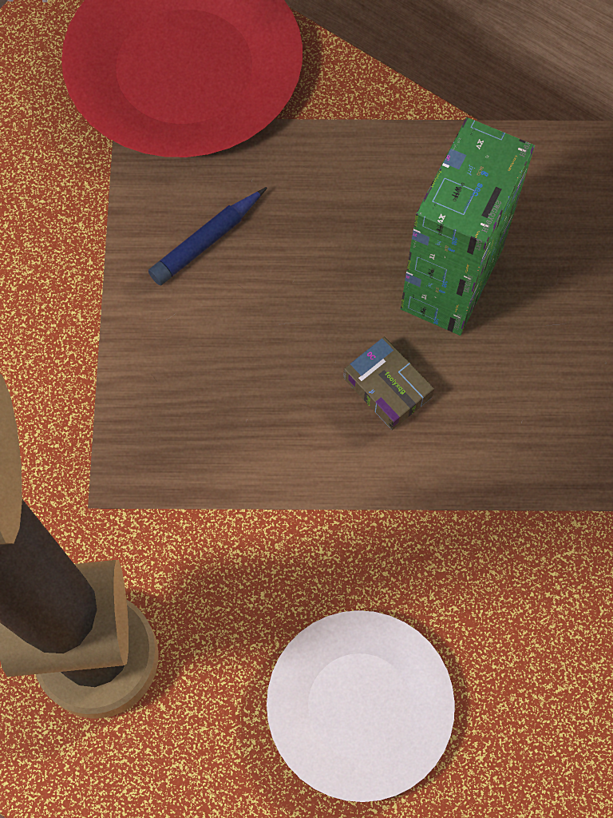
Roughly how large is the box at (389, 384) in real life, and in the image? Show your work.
Physical size ≈ 6.8 cm
Endpoints: (361, 354), (414, 411)
Size in the image = √((414 − 361)² + (411 − 354)²) = 78 px
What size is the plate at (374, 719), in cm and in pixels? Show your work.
Physical size ≈ 14.8 cm
Endpoints: (293, 639), (427, 772)
Size in the image = √((427 − 293)² + (772 − 639)²) = 189 px
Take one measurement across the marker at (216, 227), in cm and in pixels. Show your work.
Physical size ≈ 14.0 cm
Endpoints: (152, 279), (266, 187)
Size in the image = √((266 − 152)² + (279 − 187)²) = 146 px
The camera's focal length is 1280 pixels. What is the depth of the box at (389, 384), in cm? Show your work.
Depth = focal length × physical size / size in the image = 1280 × 6.8 / 78 = 111.6 cm
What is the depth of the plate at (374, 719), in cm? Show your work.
Depth = focal length × physical size / size in the image = 1280 × 14.8 / 189 = 100.2 cm
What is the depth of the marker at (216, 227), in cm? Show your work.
Depth = focal length × physical size / size in the image = 1280 × 14.0 / 146 = 122.7 cm
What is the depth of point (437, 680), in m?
1.026
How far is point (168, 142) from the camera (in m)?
1.201
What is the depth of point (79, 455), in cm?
110.8
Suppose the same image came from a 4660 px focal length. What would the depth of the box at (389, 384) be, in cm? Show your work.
Depth = focal length × physical size / size in the image = 4660 × 6.8 / 78 = 406.3 cm
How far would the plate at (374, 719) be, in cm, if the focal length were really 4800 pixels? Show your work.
Depth = focal length × physical size / size in the image = 4800 × 14.8 / 189 = 375.9 cm
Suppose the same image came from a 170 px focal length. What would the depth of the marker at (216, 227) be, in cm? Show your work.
Depth = focal length × physical size / size in the image = 170 × 14.0 / 146 = 16.3 cm
